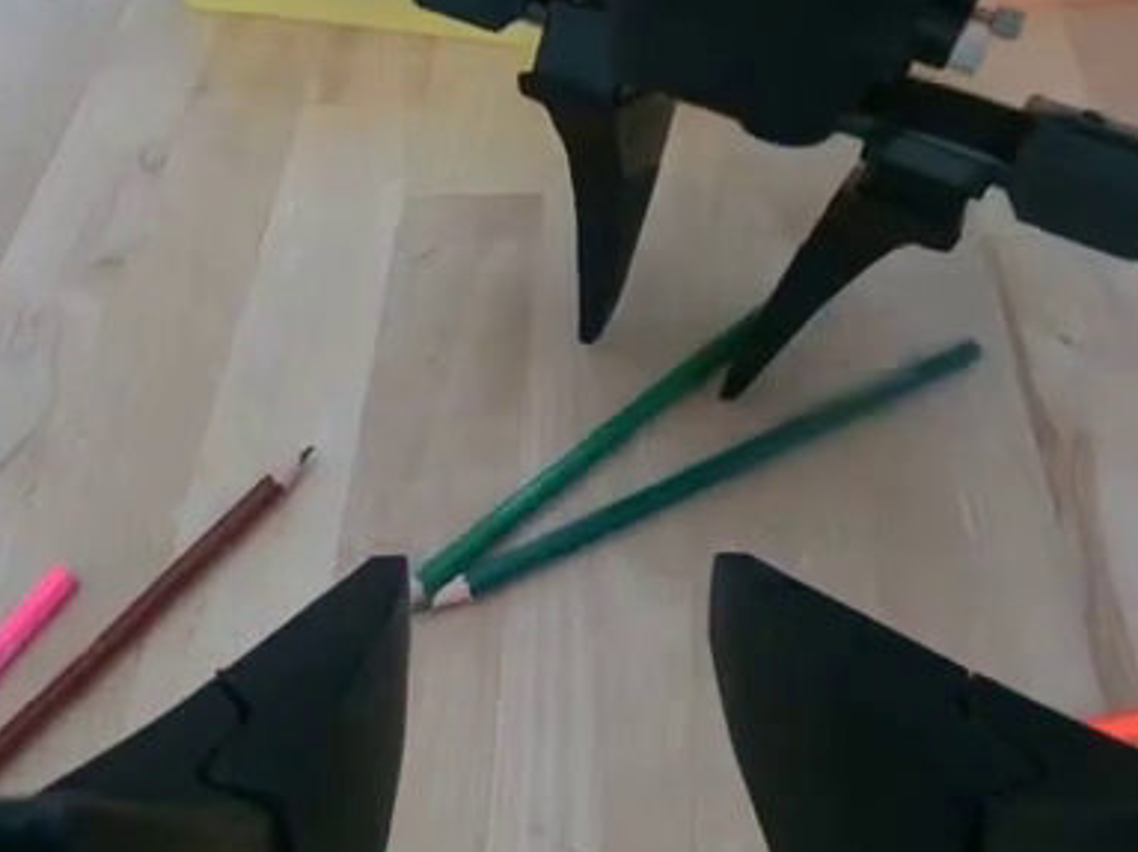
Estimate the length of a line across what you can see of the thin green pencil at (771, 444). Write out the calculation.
Real size: about 17.2 cm
Edge pixels: (435, 600), (980, 348)
Size in the image = sqrt((980 - 435)^2 + (600 - 348)^2) = 600 px
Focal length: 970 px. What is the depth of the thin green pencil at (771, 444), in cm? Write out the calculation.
Distance from the camera = focal length * real size / size in the image = 970 * 17.2 / 600 = 27.8 cm
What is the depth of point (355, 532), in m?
0.26
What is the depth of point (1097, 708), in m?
0.22
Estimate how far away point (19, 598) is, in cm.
26.1
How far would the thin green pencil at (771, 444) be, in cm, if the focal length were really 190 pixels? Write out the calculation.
Distance from the camera = focal length * real size / size in the image = 190 * 17.2 / 600 = 5.4 cm
